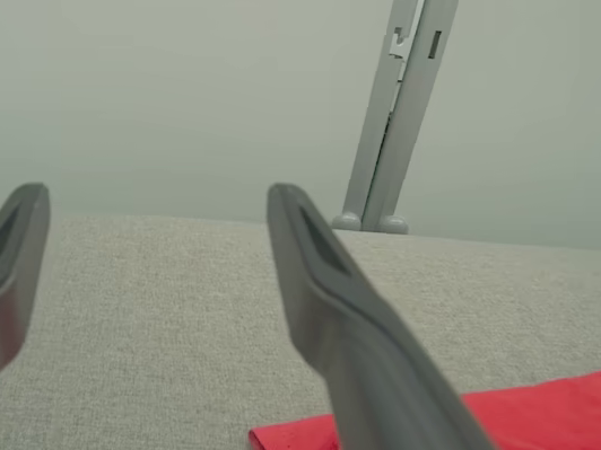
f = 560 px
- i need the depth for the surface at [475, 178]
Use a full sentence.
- Relative to the camera, the surface at [475, 178] sits at a depth of 83.8 centimetres.
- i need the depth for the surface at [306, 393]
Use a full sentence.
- The camera sees the surface at [306, 393] at a depth of 31.4 centimetres.
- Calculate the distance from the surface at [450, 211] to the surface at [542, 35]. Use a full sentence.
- The actual distance between the surface at [450, 211] and the surface at [542, 35] is close to 25.1 centimetres.
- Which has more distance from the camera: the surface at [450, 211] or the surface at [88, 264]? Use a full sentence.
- Checking the surface at [88, 264] against the surface at [450, 211], the farther from the camera turns out to be the surface at [450, 211].
